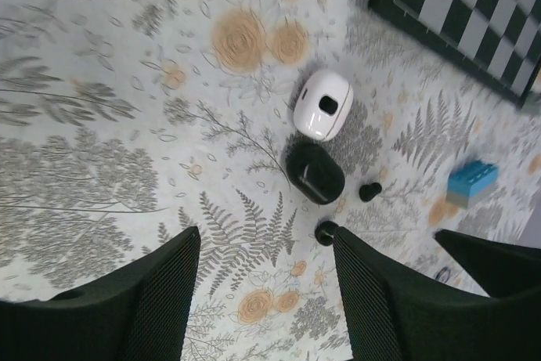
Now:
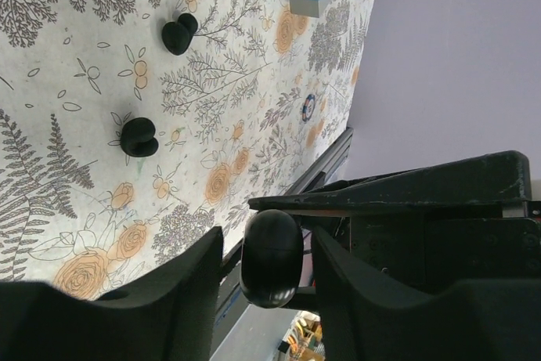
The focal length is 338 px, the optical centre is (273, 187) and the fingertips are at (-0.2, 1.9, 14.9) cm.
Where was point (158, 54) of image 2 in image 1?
[353, 198]
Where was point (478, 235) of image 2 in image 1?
out of view
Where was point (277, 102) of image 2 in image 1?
[415, 260]
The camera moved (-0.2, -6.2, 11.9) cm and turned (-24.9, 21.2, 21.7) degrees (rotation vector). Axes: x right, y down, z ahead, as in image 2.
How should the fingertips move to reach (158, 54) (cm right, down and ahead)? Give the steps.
Match in image 1: (353, 198)
Lens distortion: small
Corrected for the turn = (353, 198) rotated by (24.9, -21.2, -21.7) degrees = (197, 37)
Disparity in x = 197 - 158 = 39 px
Pixels from centre = 197 - 273 = -76 px
Depth = (focal length * move right - pixels from centre * move ahead) / disparity = (338 * (-0.2) - (-76) * 11.9) / 39 = (-67.6 - (-904.4)) / 39 = 836.8 / 39 = 21.5 cm
Right of the camera = (x - centre x) * depth / focal length = (158 - 273) * 21.5 / 338 = -7.3 cm
Down from the camera = (y - centre y) * depth / focal length = (54 - 187) * 21.5 / 338 = -8.5 cm
Offset = (right, down, depth) - fingertips = (-7.3, -8.5, 21.5) - (-0.2, 1.9, 14.9) = (-7.1, -10.4, 6.6) cm
Is that point where the fingertips would close? no
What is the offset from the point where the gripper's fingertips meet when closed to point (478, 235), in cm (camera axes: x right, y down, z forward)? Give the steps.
Match in image 1: out of view, so can't triangulate
Depth by eye ~ 15.6 cm
Right of the camera = (x - centre x) * depth / focal length = (478 - 273) * 15.6 / 338 = 9.5 cm
Down from the camera = (y - centre y) * depth / focal length = (235 - 187) * 15.6 / 338 = 2.2 cm
Offset = (right, down, depth) - fingertips = (9.5, 2.2, 15.6) - (-0.2, 1.9, 14.9) = (9.7, 0.3, 0.7) cm
Is that point where the fingertips would close? no
